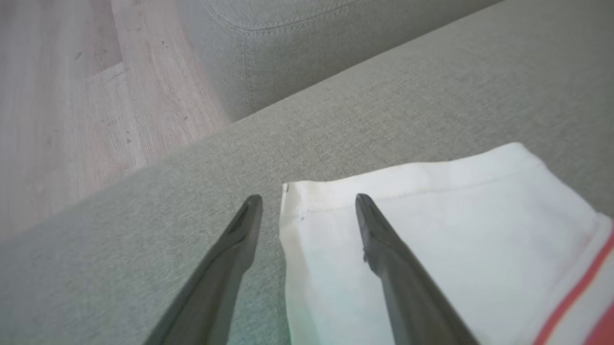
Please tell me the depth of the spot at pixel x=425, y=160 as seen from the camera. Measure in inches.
About 5.0 in.

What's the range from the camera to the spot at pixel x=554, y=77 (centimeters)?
About 14.6 cm.

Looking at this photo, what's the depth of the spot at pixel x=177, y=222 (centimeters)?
About 13.0 cm.

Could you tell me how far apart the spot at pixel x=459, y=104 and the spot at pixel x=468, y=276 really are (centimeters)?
About 10.5 cm.

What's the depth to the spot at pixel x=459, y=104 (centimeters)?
About 14.5 cm.

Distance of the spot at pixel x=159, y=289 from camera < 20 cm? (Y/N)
Y.

